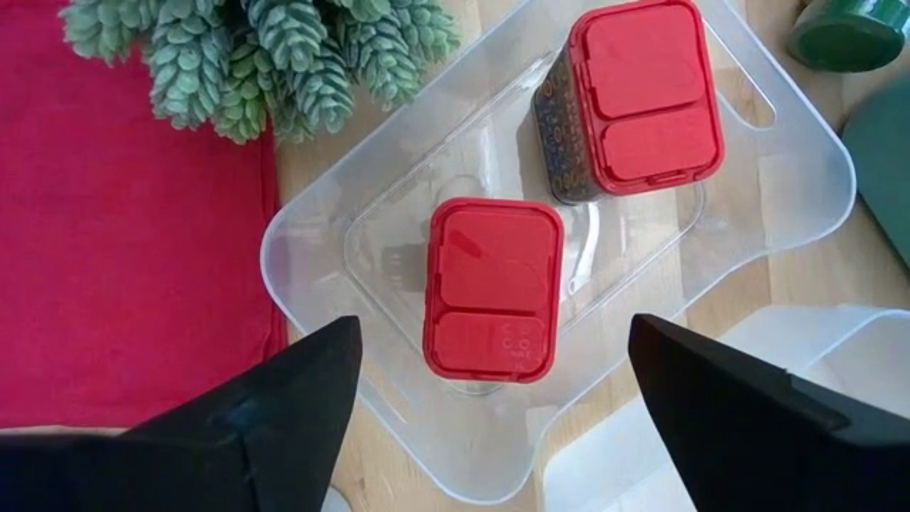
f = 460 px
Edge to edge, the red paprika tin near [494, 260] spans 5 centimetres.
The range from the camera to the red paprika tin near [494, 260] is 17 centimetres.
